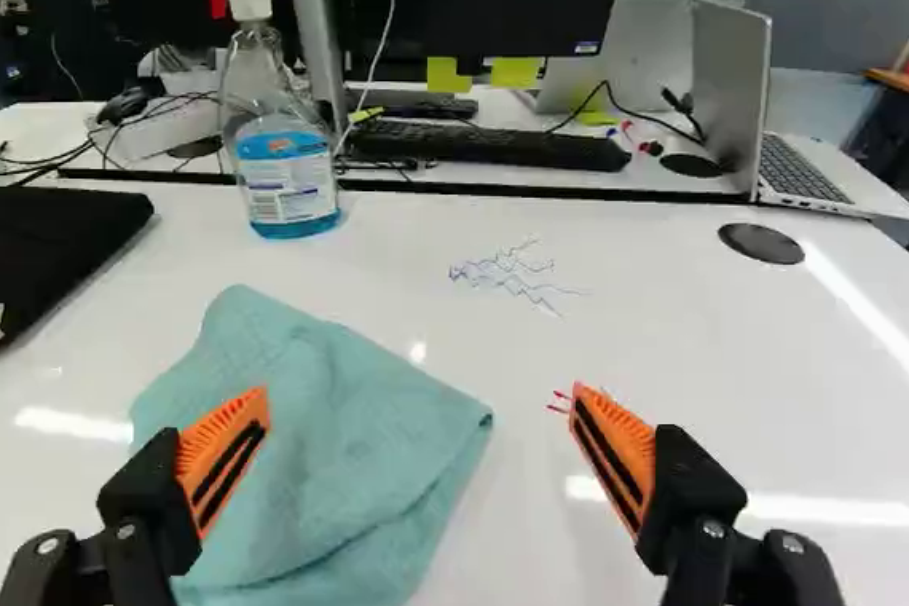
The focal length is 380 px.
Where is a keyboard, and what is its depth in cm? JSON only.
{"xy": [380, 137], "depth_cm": 61.5}
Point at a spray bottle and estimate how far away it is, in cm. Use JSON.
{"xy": [275, 133], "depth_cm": 39.1}
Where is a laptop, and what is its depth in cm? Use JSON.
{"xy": [788, 169], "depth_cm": 57.8}
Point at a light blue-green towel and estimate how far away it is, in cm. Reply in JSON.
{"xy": [324, 539], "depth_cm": 20.3}
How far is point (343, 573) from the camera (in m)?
0.20
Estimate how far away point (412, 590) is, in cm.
20.3
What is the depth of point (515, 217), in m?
0.51
